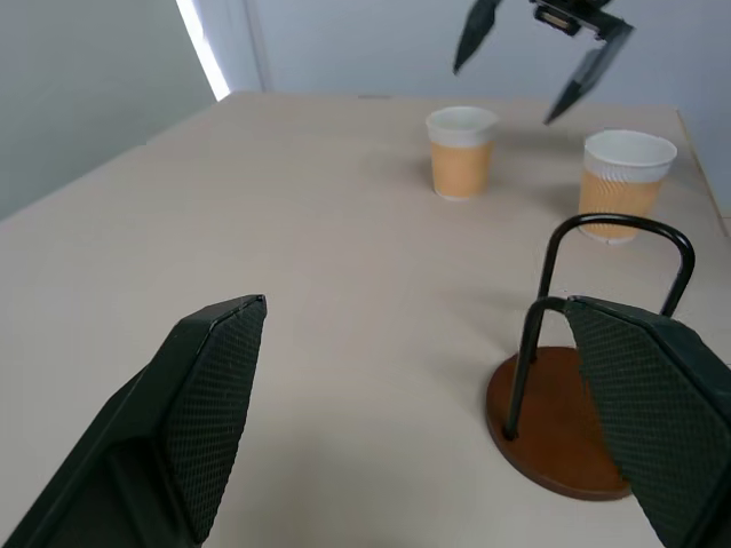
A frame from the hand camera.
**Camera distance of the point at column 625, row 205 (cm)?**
It's about 37 cm away.

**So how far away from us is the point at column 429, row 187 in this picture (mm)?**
It's about 497 mm away.

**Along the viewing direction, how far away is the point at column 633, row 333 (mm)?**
78 mm from the camera.

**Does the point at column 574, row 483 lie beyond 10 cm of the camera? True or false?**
True

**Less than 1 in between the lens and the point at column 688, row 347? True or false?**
False

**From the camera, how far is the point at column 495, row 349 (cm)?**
Maybe 31 cm.

